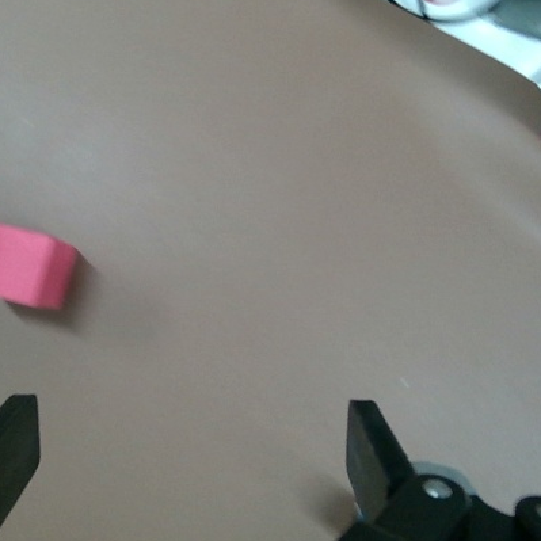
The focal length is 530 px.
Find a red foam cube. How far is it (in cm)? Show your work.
Location: (22, 265)
Endpoints: (12, 301), (33, 231)
Size in pixels = √((33 − 12)² + (301 − 231)²) = 73 px
True size ≈ 5.9 cm
Distance from the camera = focal length × true size / size in pixels = 530 × 5.9 / 73 = 42.8 cm
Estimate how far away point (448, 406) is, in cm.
45.2
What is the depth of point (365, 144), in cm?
50.0
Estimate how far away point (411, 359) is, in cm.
46.0
